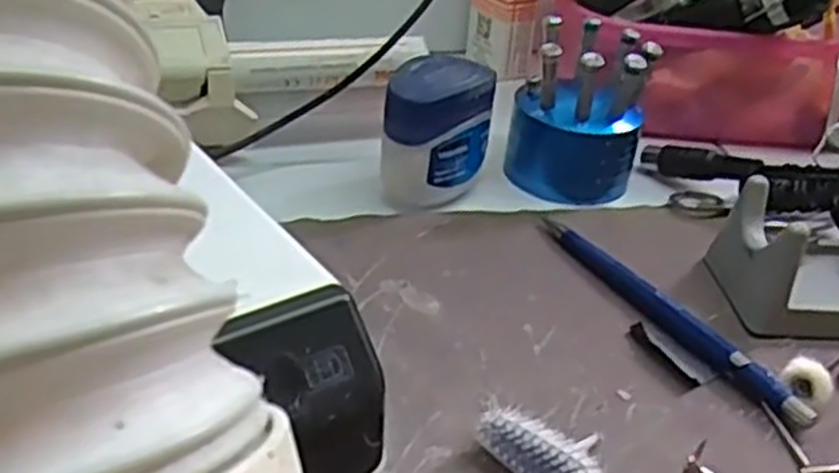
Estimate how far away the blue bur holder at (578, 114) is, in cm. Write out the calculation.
Opposite edges: (598, 19), (550, 201)
Real size parallel to the image plane ≈ 8.6 cm
Size in the image = √((598 - 550)² + (201 - 19)²) = 188 px
Focal length ≈ 900 px
Distance = focal length · real size / size in the image = 900 · 8.6 / 188 = 41.2 cm
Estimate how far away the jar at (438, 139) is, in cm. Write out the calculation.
Opposite edges: (438, 53), (438, 205)
Real size parallel to the image plane ≈ 6.5 cm
Size in the image = 205 - 53 = 152 px
Distance = focal length · real size / size in the image = 900 · 6.5 / 152 = 38.5 cm
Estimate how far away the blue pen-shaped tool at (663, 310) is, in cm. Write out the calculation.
Opposite edges: (542, 224), (813, 423)
Real size parallel to the image plane ≈ 12.4 cm
Size in the image = √((813 - 542)² + (423 - 224)²) = 336 px
Distance = focal length · real size / size in the image = 900 · 12.4 / 336 = 33.2 cm
